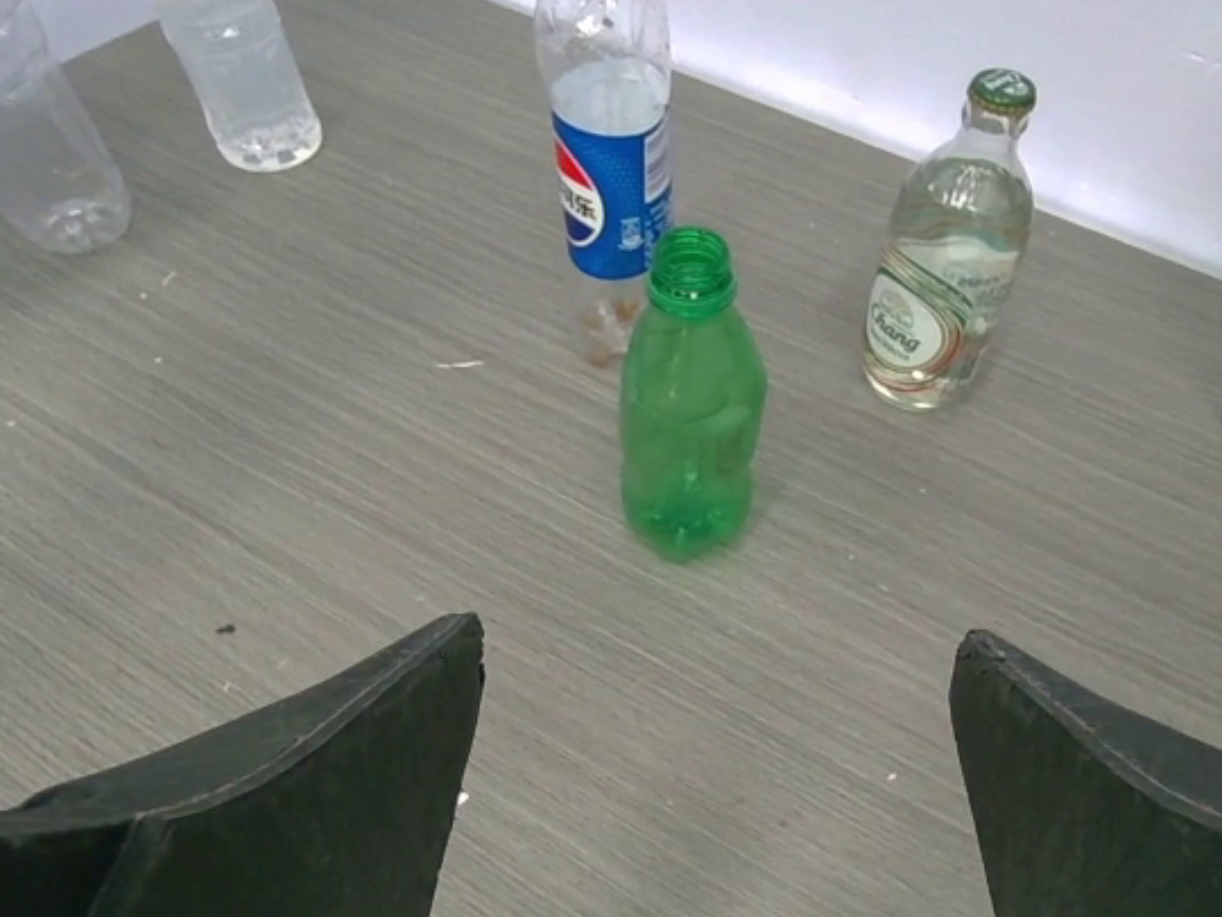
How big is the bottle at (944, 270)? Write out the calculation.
Physical size ≈ 16.6 cm
Edges: (897, 403), (1014, 72)
Size in pixels = √((1014 - 897)² + (403 - 72)²) = 351 px
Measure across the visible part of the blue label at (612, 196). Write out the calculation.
Physical size ≈ 4.9 cm
Edges: (562, 196), (670, 196)
Size in pixels = 670 - 562 = 108 px
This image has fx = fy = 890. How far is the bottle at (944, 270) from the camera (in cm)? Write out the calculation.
Distance from the camera = focal length × physical size / size in pixels = 890 × 16.6 / 351 = 42.1 cm
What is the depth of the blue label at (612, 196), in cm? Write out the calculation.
Distance from the camera = focal length × physical size / size in pixels = 890 × 4.9 / 108 = 40.4 cm
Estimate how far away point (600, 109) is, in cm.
36.4
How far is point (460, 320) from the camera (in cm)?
49.9
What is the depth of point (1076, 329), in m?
0.525
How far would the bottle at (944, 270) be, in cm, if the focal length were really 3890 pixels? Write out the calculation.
Distance from the camera = focal length × physical size / size in pixels = 3890 × 16.6 / 351 = 184.0 cm
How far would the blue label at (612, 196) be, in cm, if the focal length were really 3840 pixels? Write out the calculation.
Distance from the camera = focal length × physical size / size in pixels = 3840 × 4.9 / 108 = 174.2 cm
